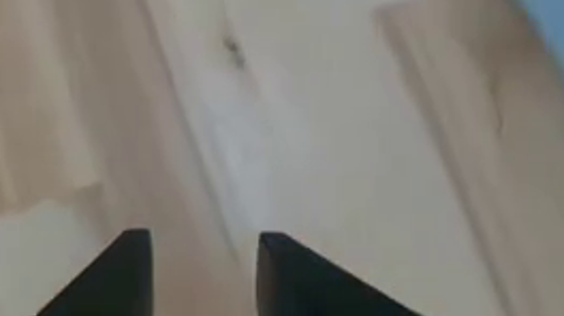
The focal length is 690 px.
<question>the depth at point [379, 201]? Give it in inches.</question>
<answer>9.6 inches, roughly.</answer>
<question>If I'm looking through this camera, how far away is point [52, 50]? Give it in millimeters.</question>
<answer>Its depth is about 229 millimeters.</answer>
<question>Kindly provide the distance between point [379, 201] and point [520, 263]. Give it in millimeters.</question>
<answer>Looks like 50 millimeters.</answer>
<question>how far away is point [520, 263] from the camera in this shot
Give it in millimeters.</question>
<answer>Roughly 250 millimeters.</answer>
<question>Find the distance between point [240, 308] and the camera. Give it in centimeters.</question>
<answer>Maybe 22.8 centimeters.</answer>
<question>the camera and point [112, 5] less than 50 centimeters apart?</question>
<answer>yes</answer>
